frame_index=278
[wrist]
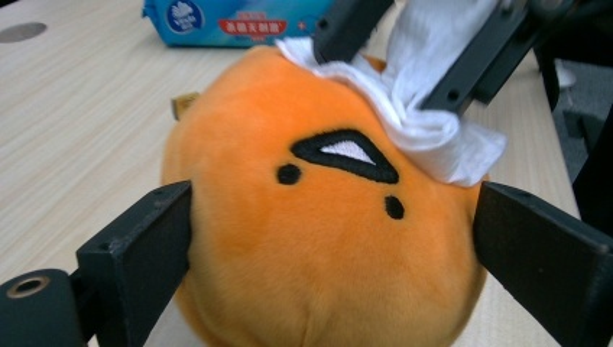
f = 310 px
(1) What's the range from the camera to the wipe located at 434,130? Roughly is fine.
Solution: Approx. 9 centimetres
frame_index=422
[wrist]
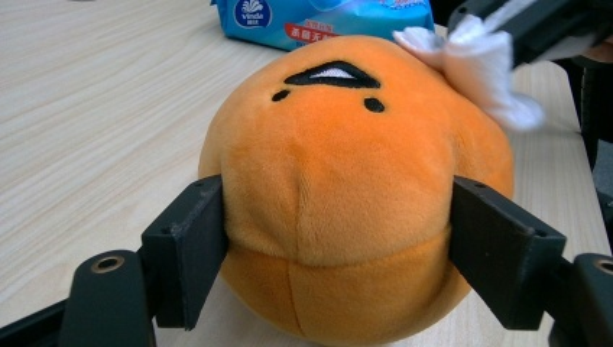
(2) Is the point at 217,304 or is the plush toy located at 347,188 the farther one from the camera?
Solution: The point at 217,304
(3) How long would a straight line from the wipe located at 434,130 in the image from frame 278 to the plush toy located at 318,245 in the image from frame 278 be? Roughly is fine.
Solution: Approx. 5 centimetres
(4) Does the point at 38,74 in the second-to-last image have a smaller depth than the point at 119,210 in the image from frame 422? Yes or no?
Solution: No
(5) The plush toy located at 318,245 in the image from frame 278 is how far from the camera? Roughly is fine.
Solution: Approx. 8 centimetres
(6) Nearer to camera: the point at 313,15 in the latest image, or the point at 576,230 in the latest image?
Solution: The point at 576,230 in the latest image
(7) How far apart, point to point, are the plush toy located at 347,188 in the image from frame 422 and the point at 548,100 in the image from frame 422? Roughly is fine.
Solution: Approx. 35 centimetres
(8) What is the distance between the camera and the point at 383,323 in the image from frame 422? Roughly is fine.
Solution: Approx. 9 centimetres
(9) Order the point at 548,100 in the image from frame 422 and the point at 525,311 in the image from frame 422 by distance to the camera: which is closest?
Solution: The point at 525,311 in the image from frame 422
